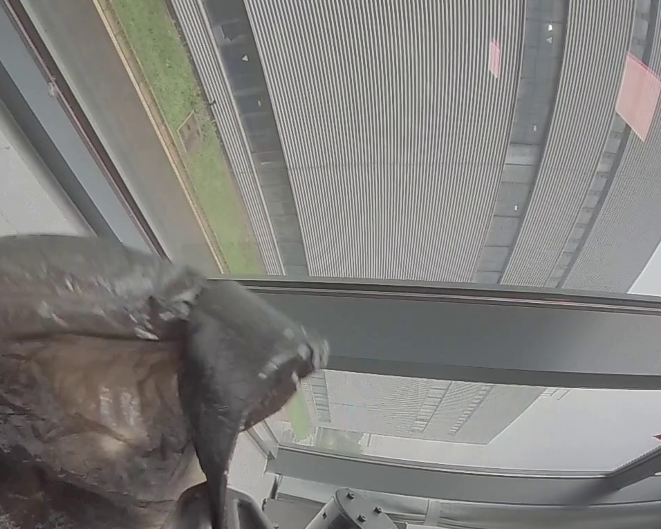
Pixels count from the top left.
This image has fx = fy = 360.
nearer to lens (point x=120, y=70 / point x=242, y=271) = Point x=120, y=70
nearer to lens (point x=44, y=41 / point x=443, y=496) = Point x=44, y=41
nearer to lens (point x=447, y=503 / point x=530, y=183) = Point x=530, y=183
